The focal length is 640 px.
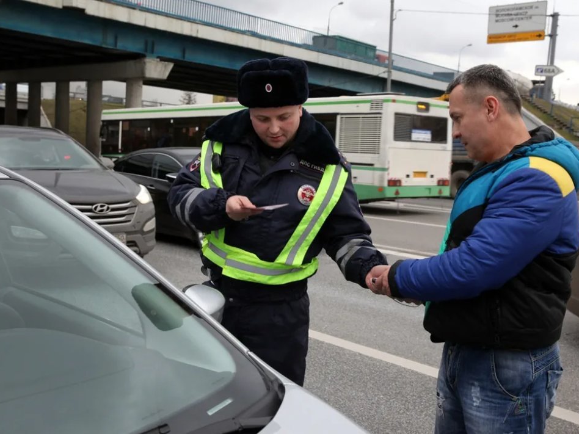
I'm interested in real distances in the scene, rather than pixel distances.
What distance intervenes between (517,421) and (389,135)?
13199 mm

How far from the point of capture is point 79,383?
171 centimetres

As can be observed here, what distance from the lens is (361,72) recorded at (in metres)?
36.8

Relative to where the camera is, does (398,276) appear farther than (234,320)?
No

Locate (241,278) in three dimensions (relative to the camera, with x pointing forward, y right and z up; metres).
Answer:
(2.38, -0.18, -0.23)

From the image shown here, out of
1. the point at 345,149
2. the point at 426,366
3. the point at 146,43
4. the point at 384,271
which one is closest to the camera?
the point at 384,271

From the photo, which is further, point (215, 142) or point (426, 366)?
point (426, 366)

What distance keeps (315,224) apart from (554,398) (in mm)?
1020

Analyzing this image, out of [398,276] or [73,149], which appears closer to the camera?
[398,276]

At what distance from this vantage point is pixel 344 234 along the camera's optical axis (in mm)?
2525

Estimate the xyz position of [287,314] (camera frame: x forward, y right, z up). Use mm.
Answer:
(2451, -8, -375)

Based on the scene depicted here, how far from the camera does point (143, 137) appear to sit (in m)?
19.7

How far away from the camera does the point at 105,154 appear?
71.4 ft

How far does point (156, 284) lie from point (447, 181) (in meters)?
15.1

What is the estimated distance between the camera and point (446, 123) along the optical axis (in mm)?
16115

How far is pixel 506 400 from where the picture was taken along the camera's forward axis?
2.00 meters

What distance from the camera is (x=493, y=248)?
1857 mm

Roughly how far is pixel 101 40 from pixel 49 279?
26.3m

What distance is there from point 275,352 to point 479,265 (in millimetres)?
921

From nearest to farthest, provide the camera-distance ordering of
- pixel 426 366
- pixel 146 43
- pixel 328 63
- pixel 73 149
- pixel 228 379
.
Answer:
1. pixel 228 379
2. pixel 426 366
3. pixel 73 149
4. pixel 146 43
5. pixel 328 63

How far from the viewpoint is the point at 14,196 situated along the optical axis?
212 cm

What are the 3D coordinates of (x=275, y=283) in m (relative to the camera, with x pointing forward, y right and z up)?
(2.40, -0.05, -0.25)

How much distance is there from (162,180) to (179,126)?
29.8 feet
